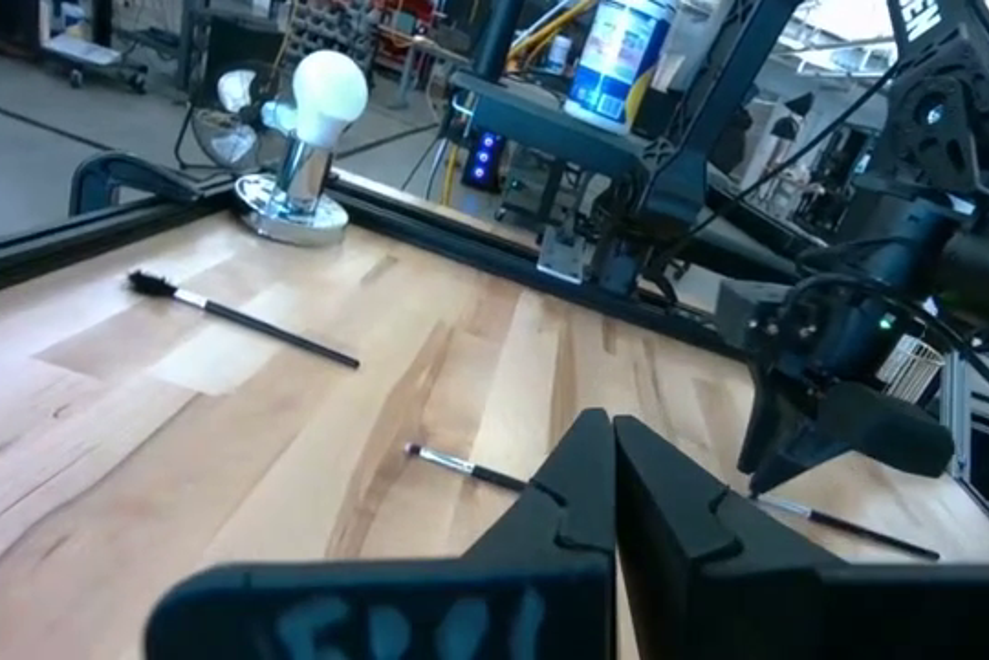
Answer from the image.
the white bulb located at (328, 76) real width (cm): 6
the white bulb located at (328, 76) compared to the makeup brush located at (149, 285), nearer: makeup brush
